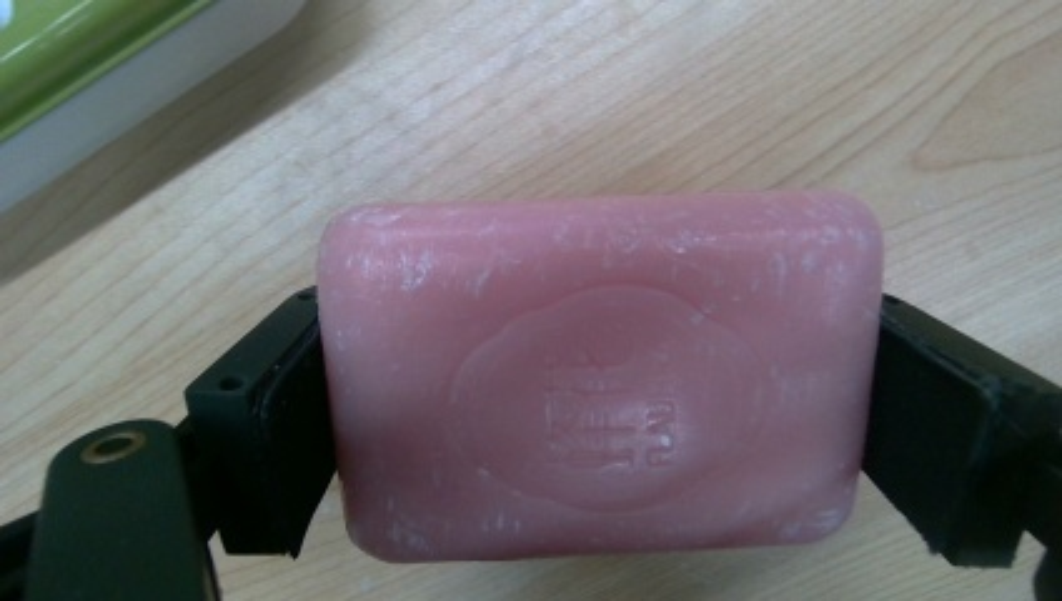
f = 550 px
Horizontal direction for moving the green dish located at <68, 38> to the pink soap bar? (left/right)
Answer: Right
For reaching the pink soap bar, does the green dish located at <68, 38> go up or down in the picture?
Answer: Down
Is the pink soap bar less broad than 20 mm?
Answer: Nope
